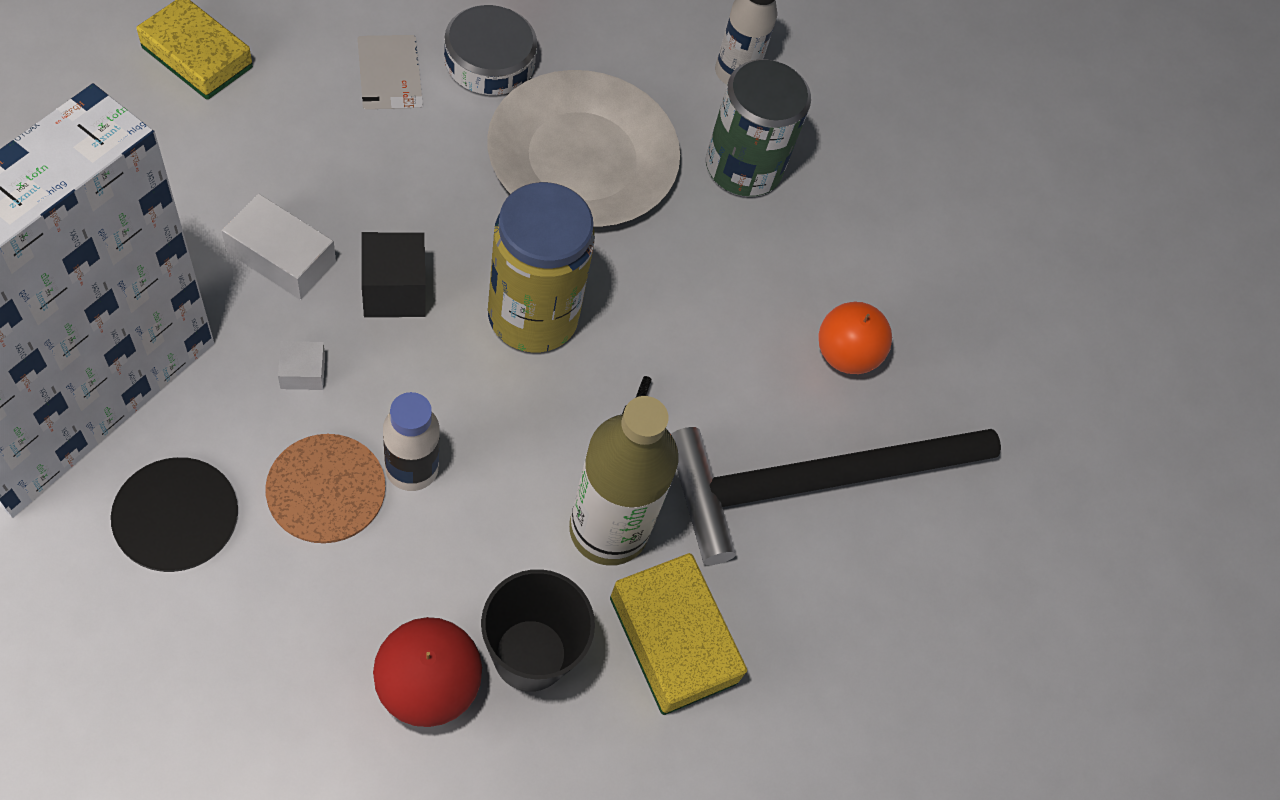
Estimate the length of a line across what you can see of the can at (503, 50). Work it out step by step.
Actual size ≈ 8.4 cm
Edge pixels: (444, 50), (536, 50)
Size in the image = 536 - 444 = 92 px
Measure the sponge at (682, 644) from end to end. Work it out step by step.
Actual size ≈ 10.5 cm
Edge pixels: (649, 568), (706, 697)
Size in the image = √((706 - 649)² + (697 - 568)²) = 141 px
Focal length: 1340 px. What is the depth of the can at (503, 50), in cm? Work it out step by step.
Distance = focal length · actual size / size in the image = 1340 · 8.4 / 92 = 122.3 cm
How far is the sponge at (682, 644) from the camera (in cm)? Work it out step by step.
Distance = focal length · actual size / size in the image = 1340 · 10.5 / 141 = 99.8 cm
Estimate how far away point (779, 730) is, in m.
1.017
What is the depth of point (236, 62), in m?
1.200
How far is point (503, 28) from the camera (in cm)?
124.4
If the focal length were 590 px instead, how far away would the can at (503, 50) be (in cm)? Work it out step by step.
Distance = focal length · actual size / size in the image = 590 · 8.4 / 92 = 53.9 cm
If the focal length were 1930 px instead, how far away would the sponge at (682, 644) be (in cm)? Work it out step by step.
Distance = focal length · actual size / size in the image = 1930 · 10.5 / 141 = 143.7 cm
